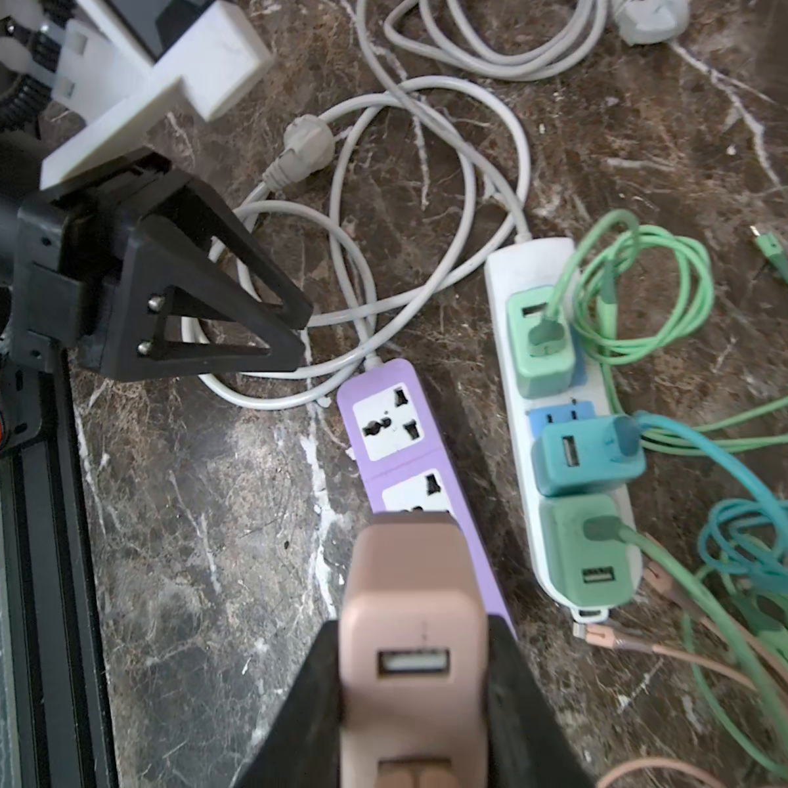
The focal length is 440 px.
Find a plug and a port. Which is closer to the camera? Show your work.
Plug: pixel (588, 455), depth ≈ 18.7 cm
Port: pixel (417, 660), depth ≈ 7.5 cm
Comparison: 7.5 < 18.7
Closer to the camera: port
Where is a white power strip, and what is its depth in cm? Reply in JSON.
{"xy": [526, 266], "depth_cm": 25.8}
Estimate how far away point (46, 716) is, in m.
0.274
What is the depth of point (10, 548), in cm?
30.3
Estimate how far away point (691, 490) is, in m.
0.246
